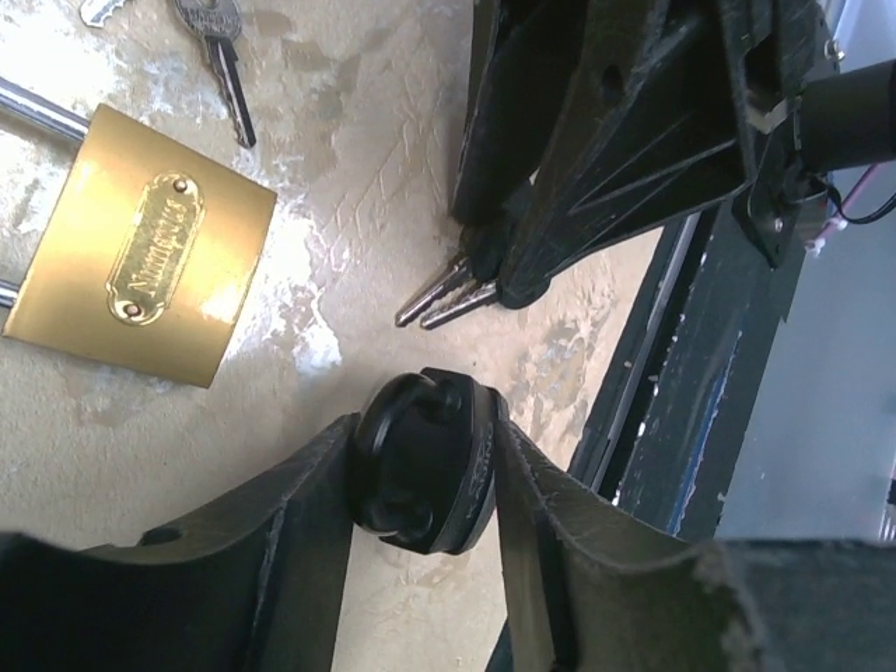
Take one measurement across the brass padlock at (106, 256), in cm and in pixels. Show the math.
Actual size ≈ 5.6 cm
Endpoints: (81, 354), (142, 124)
Size in the image = √((142 − 81)² + (354 − 124)²) = 238 px
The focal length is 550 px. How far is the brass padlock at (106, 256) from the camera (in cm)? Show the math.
Depth = focal length × actual size / size in the image = 550 × 5.6 / 238 = 12.9 cm
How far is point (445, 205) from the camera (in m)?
0.205
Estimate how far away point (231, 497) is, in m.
0.090
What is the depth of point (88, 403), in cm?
13.5
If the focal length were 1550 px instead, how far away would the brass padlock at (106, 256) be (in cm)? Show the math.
Depth = focal length × actual size / size in the image = 1550 × 5.6 / 238 = 36.5 cm
